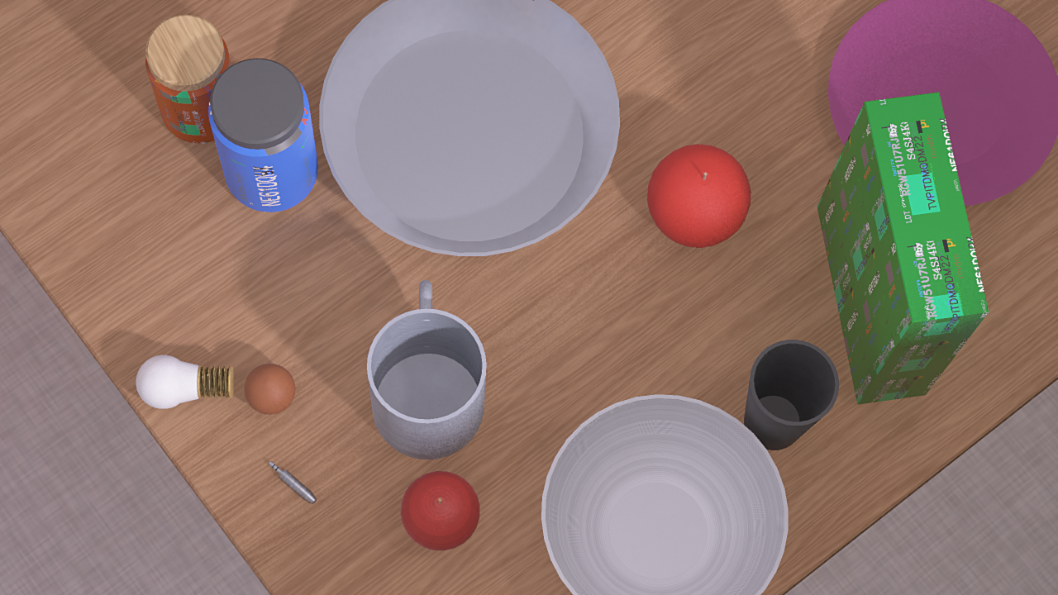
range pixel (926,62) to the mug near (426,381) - 0.50 m.
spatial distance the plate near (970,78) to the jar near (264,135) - 0.60 m.
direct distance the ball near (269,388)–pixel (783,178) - 0.45 m.
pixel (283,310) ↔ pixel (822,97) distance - 0.48 m.
